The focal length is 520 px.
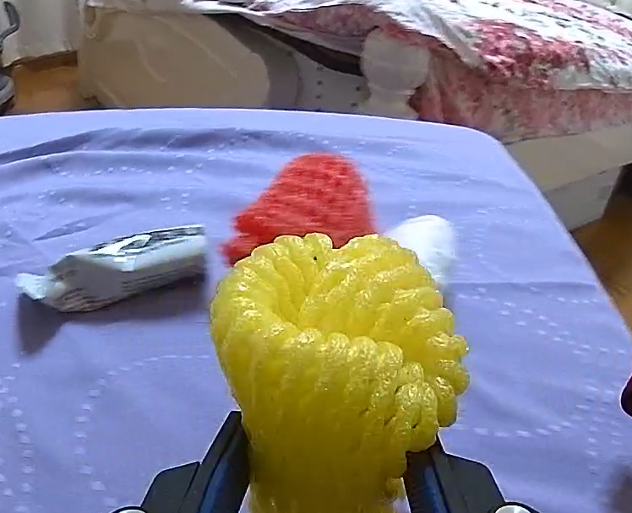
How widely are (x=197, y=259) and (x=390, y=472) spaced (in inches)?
6.35

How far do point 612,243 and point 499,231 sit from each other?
4.916ft

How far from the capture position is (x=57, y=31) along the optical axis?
2.363 meters

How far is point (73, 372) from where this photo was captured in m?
0.202

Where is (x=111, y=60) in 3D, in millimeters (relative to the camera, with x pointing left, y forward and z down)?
(758, 1729, -742)

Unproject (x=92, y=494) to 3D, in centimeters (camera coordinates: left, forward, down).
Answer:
(8.0, 15.7, 8.3)

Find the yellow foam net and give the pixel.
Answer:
(340,365)

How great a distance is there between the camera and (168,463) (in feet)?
0.566

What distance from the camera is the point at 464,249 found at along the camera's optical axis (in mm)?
298

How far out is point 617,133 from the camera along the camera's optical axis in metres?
1.309

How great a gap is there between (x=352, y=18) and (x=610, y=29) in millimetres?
1319

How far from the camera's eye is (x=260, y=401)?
0.095 meters

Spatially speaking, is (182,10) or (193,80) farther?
(193,80)

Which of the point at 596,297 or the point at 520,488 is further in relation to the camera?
the point at 596,297

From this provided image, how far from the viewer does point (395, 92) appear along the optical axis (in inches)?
26.71

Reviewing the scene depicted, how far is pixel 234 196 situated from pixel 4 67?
2704 mm

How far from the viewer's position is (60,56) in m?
2.448

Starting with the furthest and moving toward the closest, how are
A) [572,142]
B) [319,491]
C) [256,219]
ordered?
[572,142]
[256,219]
[319,491]
